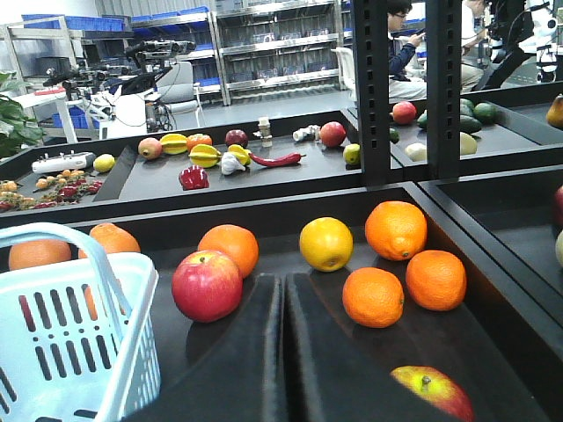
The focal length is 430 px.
Could you work out the distance between the yellow-green patched apple @ (431, 390) and the paler pink-red apple @ (207, 285)?
A: 8.3 inches B: 12.2 inches
B
the paler pink-red apple @ (207, 285) further than 9 inches from cam
A: No B: Yes
B
distance camera pixel (73, 263)
A: 45.6 inches B: 29.2 inches C: 18.7 inches
C
